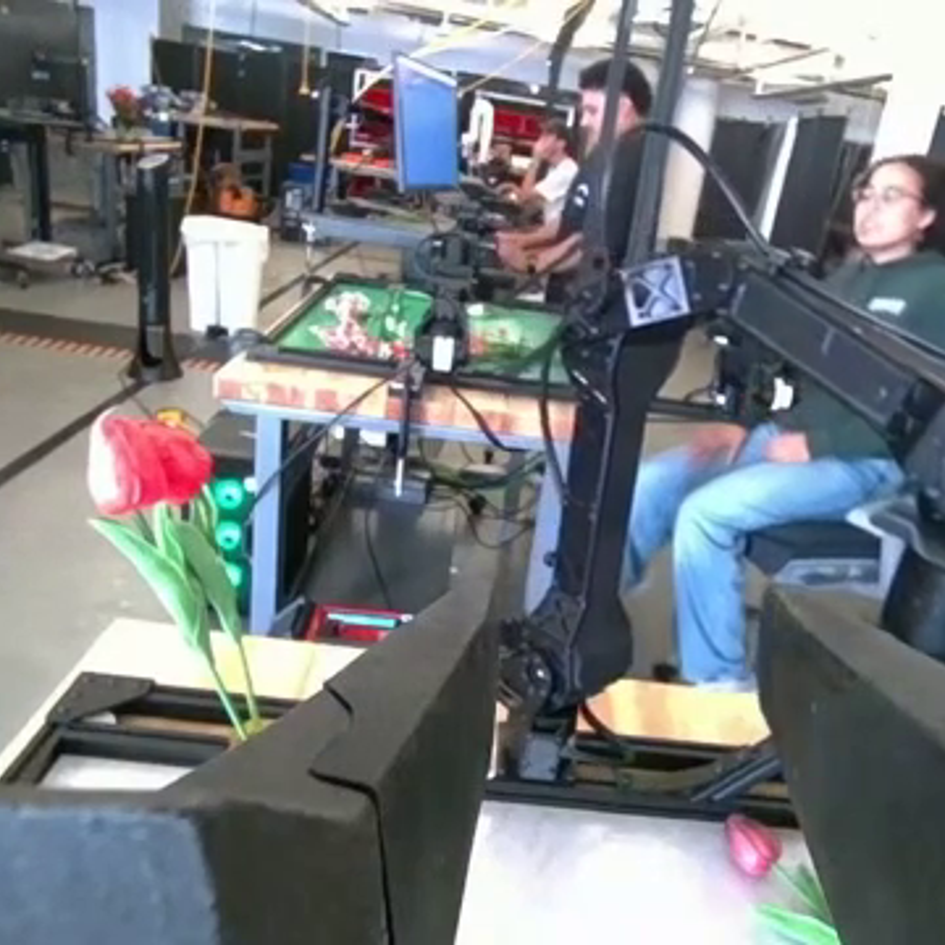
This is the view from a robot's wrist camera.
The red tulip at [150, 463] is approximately 5.4 cm in width.
